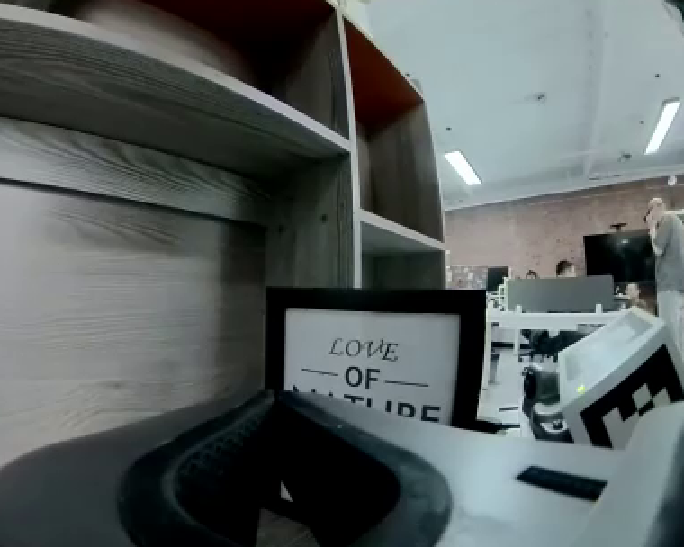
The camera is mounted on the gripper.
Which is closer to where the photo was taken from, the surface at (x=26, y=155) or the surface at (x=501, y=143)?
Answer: the surface at (x=26, y=155)
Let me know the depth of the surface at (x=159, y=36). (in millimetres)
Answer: 211 mm
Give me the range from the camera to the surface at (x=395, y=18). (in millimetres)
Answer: 1763 mm
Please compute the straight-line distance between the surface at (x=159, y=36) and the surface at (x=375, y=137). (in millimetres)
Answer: 434 mm
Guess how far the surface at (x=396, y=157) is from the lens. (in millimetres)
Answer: 514 mm
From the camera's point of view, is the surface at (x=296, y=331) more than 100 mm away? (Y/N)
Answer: Y
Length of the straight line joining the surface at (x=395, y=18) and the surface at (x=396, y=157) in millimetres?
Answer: 2255 mm
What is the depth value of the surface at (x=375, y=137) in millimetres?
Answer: 543 mm
